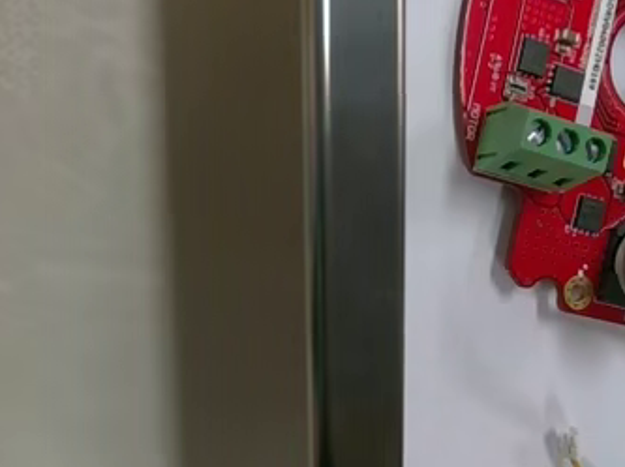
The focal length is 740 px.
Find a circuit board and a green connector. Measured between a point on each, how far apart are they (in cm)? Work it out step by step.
Circuit board: pixel (545, 6), depth ≈ 14.0 cm
Green connector: pixel (509, 143), depth ≈ 13.0 cm
Difference across the image ≈ 3.0 cm
Depth difference = 14.0 − 13.0 = 1.0 cm
Distance = √(difference across the image² + depth difference²) = √(3.0² + 1.0²) = 3.2 cm
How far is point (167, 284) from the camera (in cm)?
11.7
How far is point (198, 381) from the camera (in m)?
0.122
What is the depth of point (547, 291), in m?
0.153
